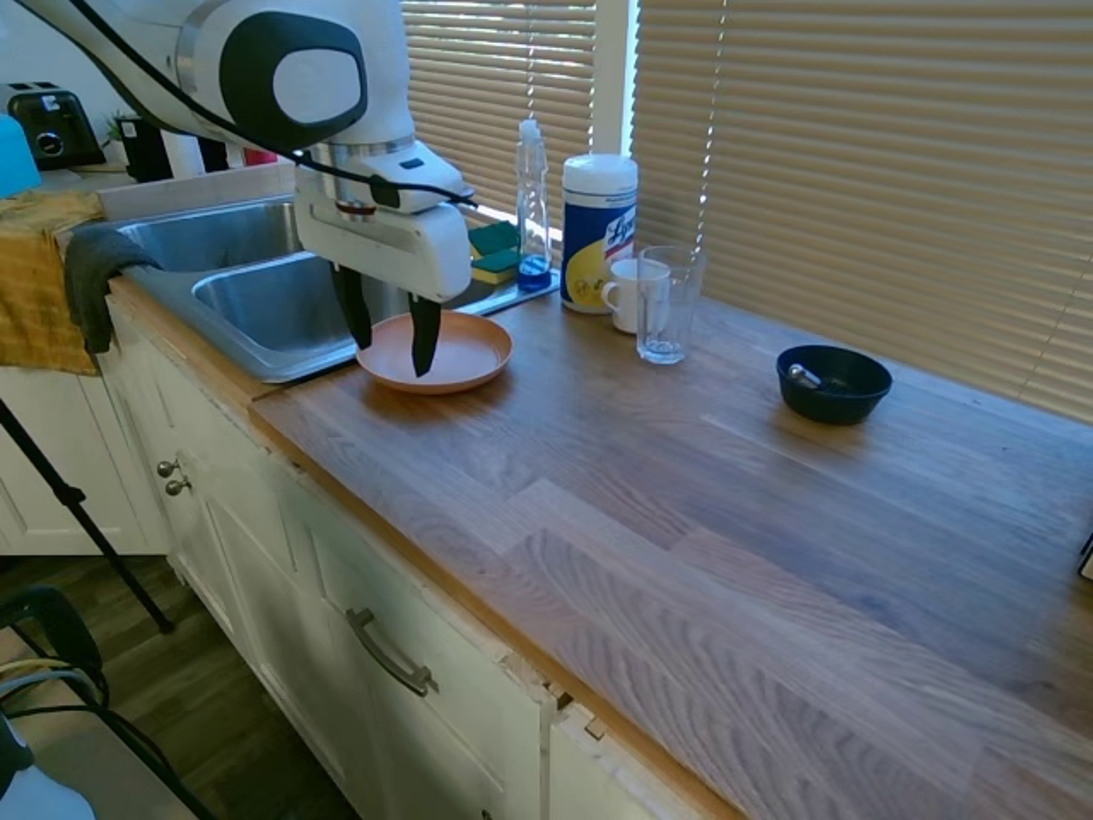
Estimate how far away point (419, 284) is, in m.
0.58
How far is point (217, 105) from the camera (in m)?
0.44
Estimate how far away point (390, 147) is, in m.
0.54
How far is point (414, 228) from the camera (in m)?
0.54
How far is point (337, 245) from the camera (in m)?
0.63
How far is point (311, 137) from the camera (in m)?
0.47
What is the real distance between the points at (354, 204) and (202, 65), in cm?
15.7
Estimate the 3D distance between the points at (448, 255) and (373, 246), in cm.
8.8
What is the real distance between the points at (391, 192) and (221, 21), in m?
0.15
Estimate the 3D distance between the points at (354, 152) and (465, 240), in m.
0.11
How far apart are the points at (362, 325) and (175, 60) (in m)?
0.29
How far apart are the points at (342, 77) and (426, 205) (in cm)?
10.5
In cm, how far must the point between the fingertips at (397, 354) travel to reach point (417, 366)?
4.5
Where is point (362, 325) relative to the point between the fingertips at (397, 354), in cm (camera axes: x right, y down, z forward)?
-3.6, -3.0, 0.3
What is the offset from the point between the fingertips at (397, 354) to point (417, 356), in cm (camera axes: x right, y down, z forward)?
2.9, 0.5, -4.0
